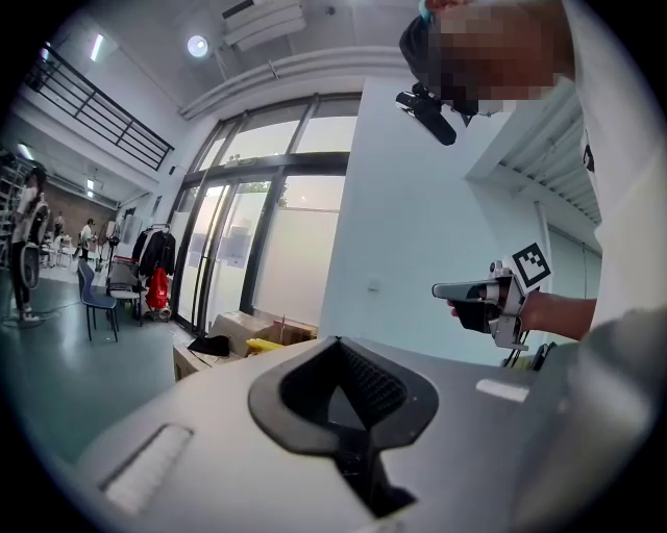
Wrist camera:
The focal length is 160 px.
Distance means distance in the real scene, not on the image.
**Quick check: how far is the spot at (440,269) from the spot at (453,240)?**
Around 10.9 inches.

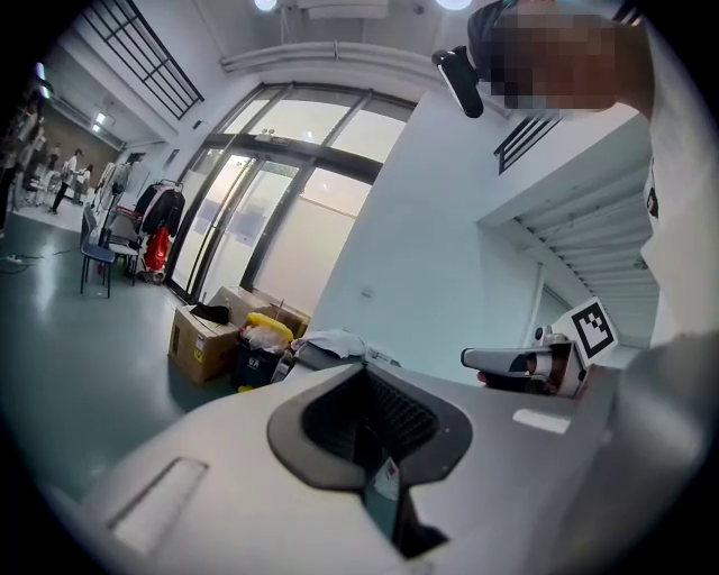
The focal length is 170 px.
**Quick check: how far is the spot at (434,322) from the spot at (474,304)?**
Around 19.1 inches.

